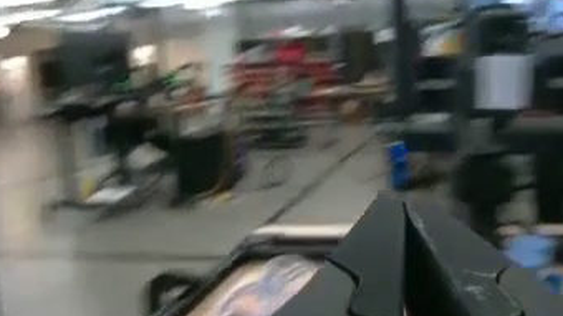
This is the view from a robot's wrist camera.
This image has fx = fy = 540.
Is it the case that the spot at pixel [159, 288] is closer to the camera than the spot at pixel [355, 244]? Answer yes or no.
No.
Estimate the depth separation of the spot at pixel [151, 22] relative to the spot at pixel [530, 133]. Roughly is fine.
4.1 m.
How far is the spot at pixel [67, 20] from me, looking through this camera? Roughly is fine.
5.2 m.
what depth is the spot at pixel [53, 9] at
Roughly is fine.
5.1 m.
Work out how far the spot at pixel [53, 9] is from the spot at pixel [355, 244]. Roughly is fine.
5.6 m.
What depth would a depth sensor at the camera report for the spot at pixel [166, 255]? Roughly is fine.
3.4 m.
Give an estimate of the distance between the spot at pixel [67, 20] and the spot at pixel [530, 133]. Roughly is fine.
5.0 m.
